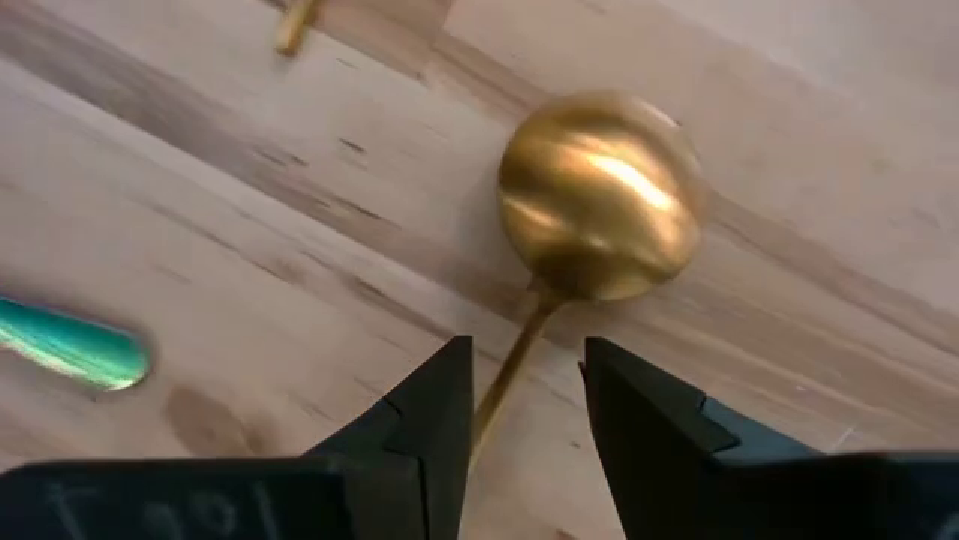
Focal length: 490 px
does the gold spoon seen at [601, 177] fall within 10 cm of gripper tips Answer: Yes
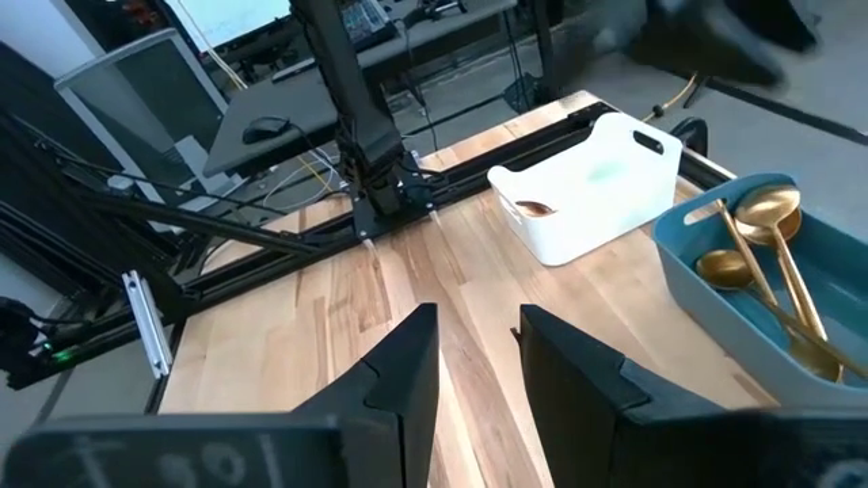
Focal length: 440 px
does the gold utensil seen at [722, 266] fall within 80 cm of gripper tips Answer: Yes
